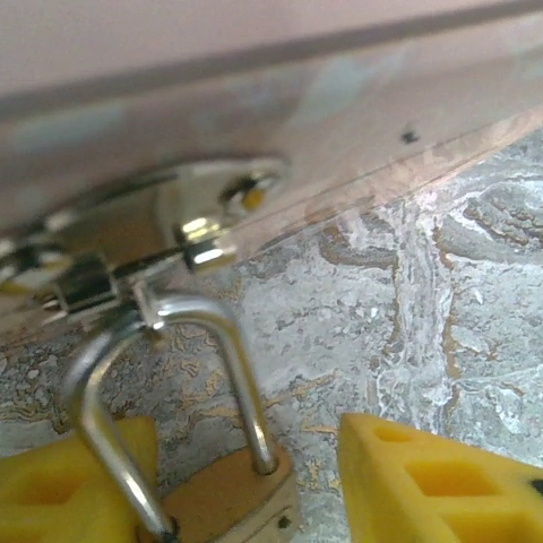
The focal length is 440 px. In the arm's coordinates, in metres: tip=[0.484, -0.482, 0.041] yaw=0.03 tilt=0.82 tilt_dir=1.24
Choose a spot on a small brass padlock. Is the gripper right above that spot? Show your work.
Small brass padlock: at (241, 498)
Going straight down, the gripper lands at: (239, 436)
Error right in the image ≈ -0.001 m
Error up in the image ≈ -0.011 m
Image right, in the arm's axes = (cos(yaw), sin(yaw)) = (cos(0.03), sin(0.03)) = (1.000, 0.030)
Image up, in the arm's axes = (-sin(yaw), cos(yaw)) = (-0.030, 1.000)
Move = error right × image right + error up × image up = -0.001 × (1.000, 0.030) + (-0.011) × (-0.030, 1.000) = (-0.001, -0.011) m
Target = tip + move = (0.484, -0.482) + (-0.001, -0.011) = (0.483, -0.493) m
Length of the move = √((-0.001)² + (-0.011)²) = 0.011 m
Lined up (within 0.02 m)? 0.011 < 0.02, so yes
